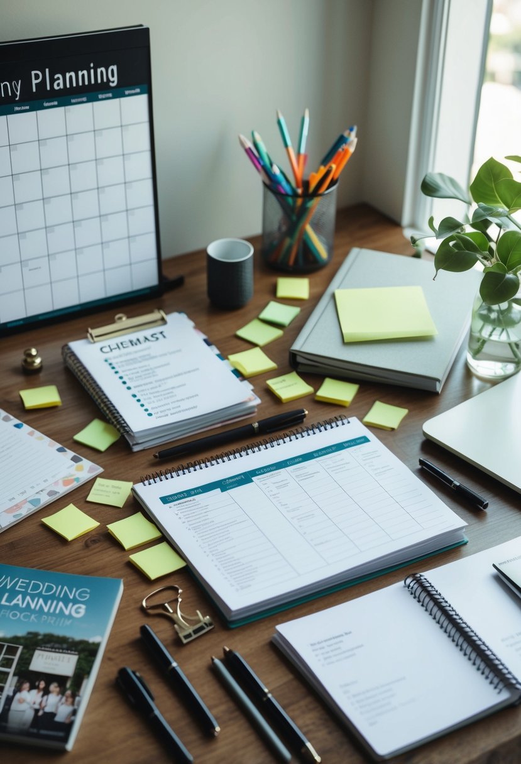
Is the gray notebook seen at <389, 353> farther from the camera than the spiral notebook seen at <297, 516>, or is it the other way around?
A: the gray notebook
B: the spiral notebook

A

I'd like the distance from the camera to the spot at <21, 30>.
A: 0.243m
B: 1.162m
C: 0.689m
D: 0.409m

B

How far does the yellow sticky note seen at <383, 313> lie from the point of view of this shot?
A: 2.389m
B: 1.214m
C: 4.702m

B

what's the real distance the spiral notebook seen at <297, 516> to the black pen seen at <236, 433>
A: 0.388m
B: 0.712m
C: 0.211m
D: 0.115m

D

Guess how far the black pen seen at <236, 433> is from the lens.
A: 1.096m
B: 0.613m

A

Looking at this photo, what's the depth of the spot at <452, 376>?
A: 1.173m
B: 2.159m

A

